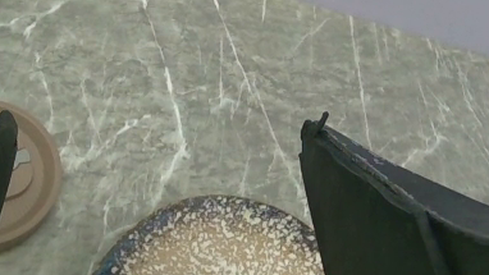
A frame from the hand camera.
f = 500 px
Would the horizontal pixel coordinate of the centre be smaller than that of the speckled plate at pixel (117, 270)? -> no
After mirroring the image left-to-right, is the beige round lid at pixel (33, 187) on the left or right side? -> right
